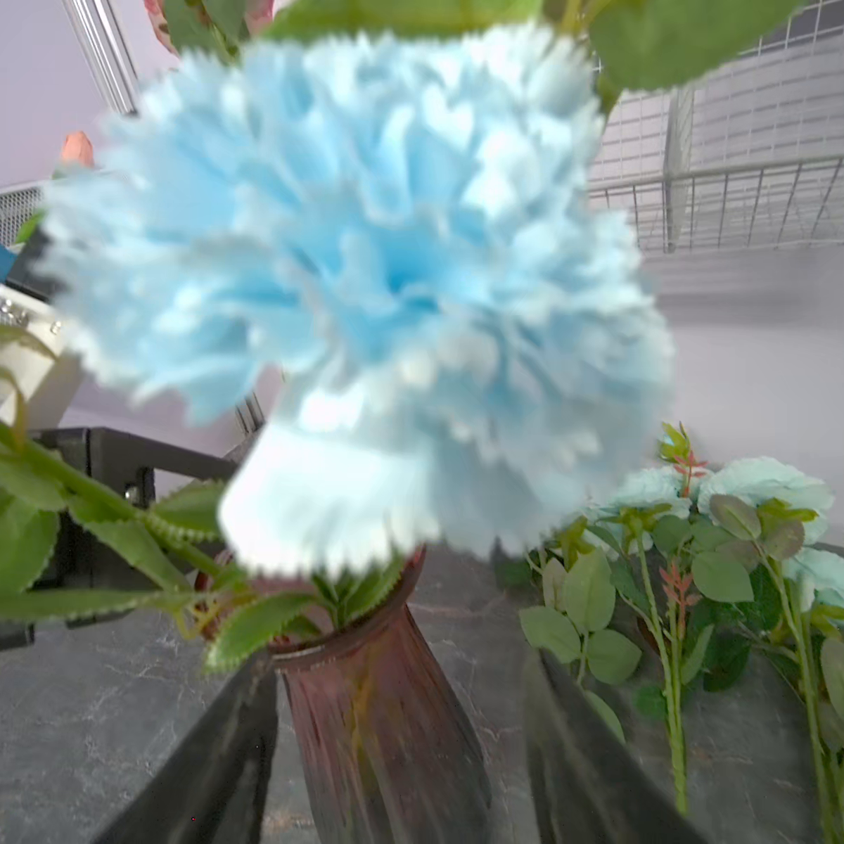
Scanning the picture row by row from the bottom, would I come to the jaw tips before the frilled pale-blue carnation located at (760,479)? yes
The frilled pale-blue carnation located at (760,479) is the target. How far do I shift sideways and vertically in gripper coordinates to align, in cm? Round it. 26 right and 10 down
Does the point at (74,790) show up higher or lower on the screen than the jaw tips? lower
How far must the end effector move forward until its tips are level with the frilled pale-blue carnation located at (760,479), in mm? 218
